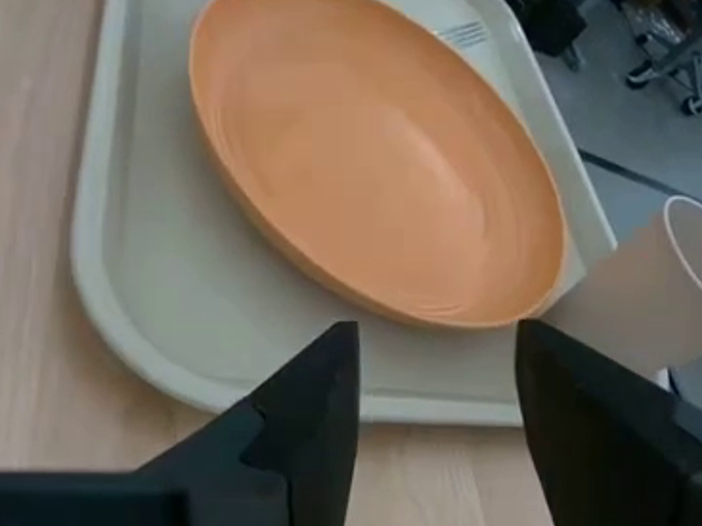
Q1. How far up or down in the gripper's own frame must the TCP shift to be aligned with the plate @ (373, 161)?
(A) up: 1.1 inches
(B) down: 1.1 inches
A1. B

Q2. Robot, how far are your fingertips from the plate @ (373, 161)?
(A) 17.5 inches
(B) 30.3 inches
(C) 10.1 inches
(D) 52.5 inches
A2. C

